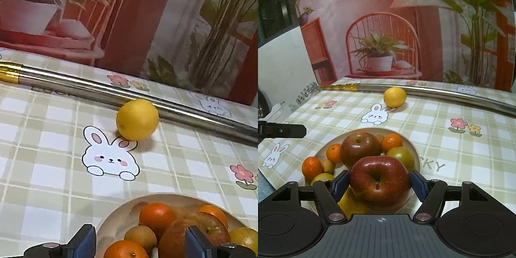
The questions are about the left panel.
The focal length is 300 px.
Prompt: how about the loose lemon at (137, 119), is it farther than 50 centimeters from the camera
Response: No.

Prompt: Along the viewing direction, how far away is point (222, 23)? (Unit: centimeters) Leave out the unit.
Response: 77.3

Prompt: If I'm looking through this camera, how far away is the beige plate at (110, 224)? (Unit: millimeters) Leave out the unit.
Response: 257

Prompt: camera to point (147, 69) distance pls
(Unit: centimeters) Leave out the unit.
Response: 83.0

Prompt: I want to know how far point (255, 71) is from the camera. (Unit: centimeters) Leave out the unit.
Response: 87.5

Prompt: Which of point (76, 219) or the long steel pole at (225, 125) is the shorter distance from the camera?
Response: point (76, 219)

